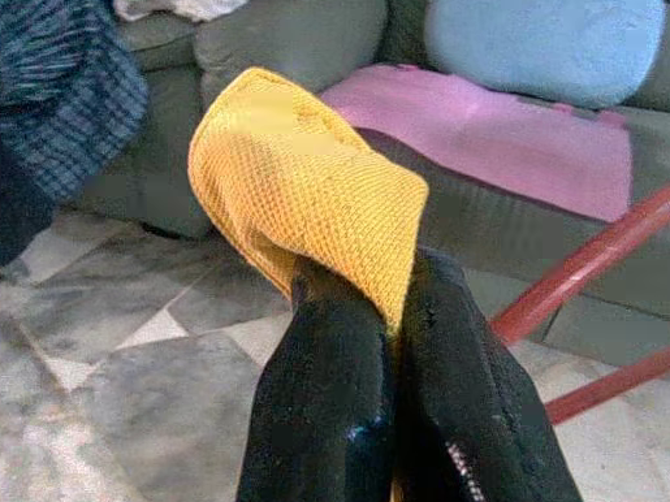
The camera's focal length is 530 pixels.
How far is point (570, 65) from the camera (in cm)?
104.6
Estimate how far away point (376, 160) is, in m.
0.092
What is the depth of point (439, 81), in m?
1.083
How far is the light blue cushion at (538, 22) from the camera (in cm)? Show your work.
True span ≈ 46.3 cm
Endpoints: (430, 2), (659, 46)
Apparent span = √((659 − 430)² + (46 − 2)²) = 233 px
Depth = focal length × true span ÷ apparent span = 530 × 46.3 ÷ 233 = 105.3 cm
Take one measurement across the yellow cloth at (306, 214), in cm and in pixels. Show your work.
True span ≈ 3.1 cm
Endpoints: (263, 271), (363, 141)
Apparent span = √((363 − 263)² + (271 − 141)²) = 164 px
